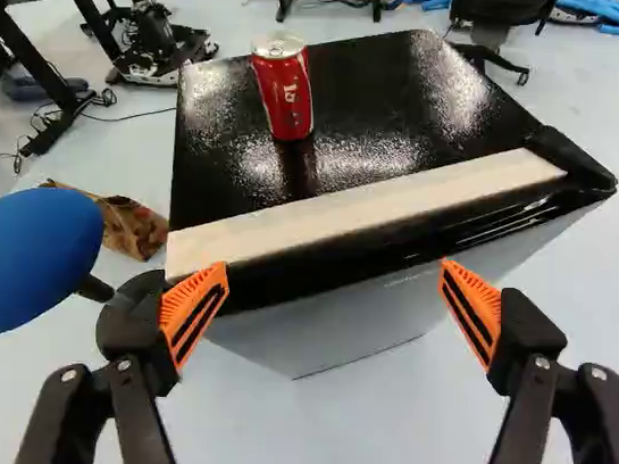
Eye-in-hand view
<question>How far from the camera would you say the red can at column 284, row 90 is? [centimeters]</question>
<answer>28.6 cm</answer>
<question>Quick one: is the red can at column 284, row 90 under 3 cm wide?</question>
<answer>No</answer>
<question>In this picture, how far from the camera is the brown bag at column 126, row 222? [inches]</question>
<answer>37.6 in</answer>
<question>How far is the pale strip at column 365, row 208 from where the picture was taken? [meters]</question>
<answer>0.278 m</answer>
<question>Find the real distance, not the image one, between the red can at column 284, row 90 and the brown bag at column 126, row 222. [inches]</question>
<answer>38.0 in</answer>
